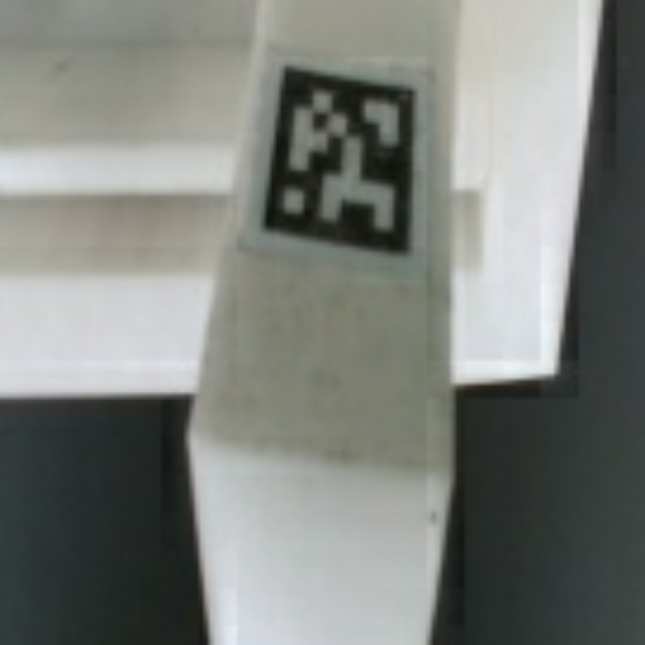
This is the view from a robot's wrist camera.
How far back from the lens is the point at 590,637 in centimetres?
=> ~25.8 centimeters.
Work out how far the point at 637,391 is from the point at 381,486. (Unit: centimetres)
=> ~15.6 centimeters.
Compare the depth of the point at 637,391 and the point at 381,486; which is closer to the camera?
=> The point at 381,486.
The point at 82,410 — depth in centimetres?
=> ~23.1 centimeters.
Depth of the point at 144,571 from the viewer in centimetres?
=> ~25.6 centimeters.
